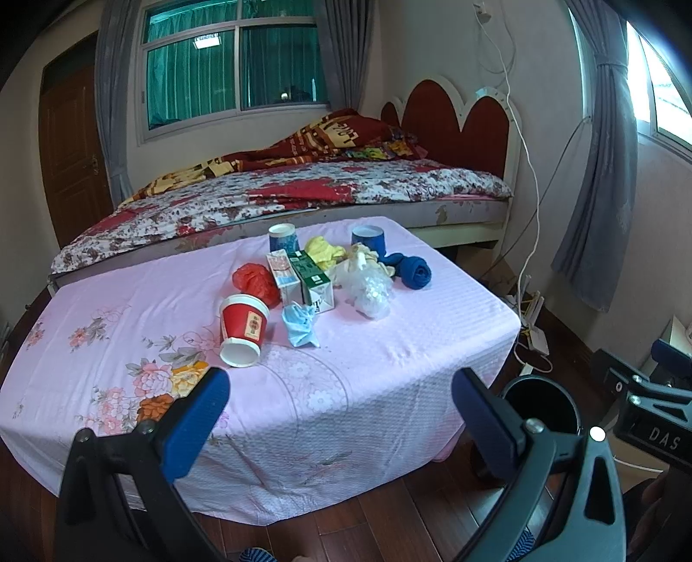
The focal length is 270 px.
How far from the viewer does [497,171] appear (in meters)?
1.00

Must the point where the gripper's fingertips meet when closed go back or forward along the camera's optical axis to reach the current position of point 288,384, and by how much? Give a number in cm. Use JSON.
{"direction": "forward", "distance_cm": 17.3}

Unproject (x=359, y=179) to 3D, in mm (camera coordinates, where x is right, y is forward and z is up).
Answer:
(70, 864, 404)

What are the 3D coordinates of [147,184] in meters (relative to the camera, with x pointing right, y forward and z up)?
(-1.559, 1.583, 0.891)

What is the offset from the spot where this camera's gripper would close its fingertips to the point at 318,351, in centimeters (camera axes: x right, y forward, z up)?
(-2.7, 22.0, -4.3)

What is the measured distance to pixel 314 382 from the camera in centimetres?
30.6

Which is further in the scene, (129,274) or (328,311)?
(129,274)

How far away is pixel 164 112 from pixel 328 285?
228.8 centimetres

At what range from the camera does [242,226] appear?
0.71 meters

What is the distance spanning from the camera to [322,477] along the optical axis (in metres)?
0.40

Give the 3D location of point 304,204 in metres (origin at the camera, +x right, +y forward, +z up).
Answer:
(-0.104, 0.750, 0.268)

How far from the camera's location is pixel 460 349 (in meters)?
0.34

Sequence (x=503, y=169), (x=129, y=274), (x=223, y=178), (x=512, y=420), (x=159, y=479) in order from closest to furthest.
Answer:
(x=159, y=479) → (x=512, y=420) → (x=129, y=274) → (x=503, y=169) → (x=223, y=178)

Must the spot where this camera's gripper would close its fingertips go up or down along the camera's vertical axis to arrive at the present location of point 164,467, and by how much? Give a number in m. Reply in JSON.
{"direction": "down", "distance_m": 0.019}

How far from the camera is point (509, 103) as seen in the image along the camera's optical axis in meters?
0.79

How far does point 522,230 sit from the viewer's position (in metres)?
1.00

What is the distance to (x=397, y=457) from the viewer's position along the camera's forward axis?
0.43m

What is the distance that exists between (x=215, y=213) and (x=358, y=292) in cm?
53.2

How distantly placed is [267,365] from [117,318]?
1.197ft

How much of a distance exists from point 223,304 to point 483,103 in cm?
143.0

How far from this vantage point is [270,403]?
0.28 meters

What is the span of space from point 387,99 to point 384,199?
5.420 ft

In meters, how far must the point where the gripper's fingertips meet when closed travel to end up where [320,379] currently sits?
0.19

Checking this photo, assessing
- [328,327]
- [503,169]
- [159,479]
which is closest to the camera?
[159,479]

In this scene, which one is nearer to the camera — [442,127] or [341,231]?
[341,231]

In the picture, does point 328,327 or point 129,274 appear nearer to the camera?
point 328,327

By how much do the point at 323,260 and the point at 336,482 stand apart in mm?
437
